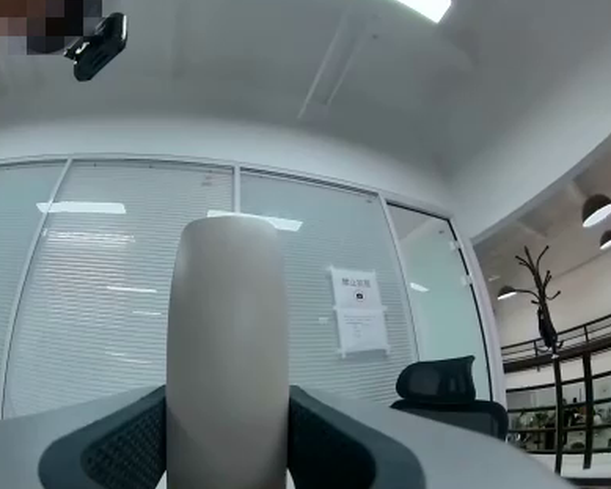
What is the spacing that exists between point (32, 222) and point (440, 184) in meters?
3.283

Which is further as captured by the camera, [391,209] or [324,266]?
[391,209]

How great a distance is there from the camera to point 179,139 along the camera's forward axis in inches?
54.86

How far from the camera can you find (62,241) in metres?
0.785

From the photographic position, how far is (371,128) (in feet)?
7.743

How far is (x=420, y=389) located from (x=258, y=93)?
2.337 metres

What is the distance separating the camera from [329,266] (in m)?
1.347

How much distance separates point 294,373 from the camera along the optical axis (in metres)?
0.987

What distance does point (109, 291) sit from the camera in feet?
2.614

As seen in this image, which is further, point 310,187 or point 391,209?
point 391,209

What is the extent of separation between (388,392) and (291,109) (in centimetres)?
217.7

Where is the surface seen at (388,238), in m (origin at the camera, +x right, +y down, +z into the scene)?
(0.569, -0.048, 1.684)

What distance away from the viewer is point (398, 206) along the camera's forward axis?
1982mm

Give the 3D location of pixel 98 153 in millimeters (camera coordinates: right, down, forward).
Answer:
(-1224, -628, 1089)

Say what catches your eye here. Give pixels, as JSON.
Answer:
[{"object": "handset", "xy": [228, 352]}]

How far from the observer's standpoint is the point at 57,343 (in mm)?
584

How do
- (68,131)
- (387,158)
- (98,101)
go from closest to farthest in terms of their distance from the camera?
1. (68,131)
2. (98,101)
3. (387,158)

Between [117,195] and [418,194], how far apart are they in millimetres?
2287
